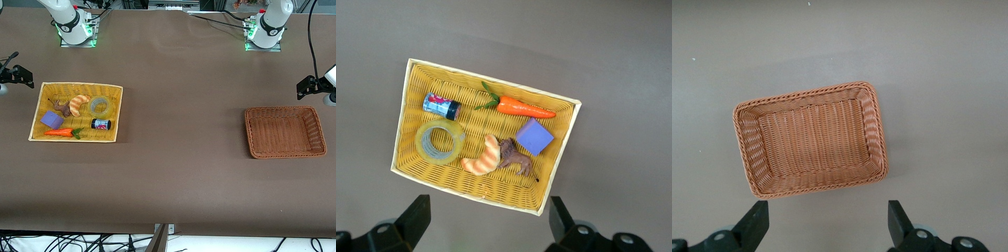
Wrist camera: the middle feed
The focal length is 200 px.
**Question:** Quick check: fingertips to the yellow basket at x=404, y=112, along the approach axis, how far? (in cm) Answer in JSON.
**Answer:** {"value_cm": 31.5}

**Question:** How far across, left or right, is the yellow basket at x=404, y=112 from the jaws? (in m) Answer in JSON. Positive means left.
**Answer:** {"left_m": 0.221}

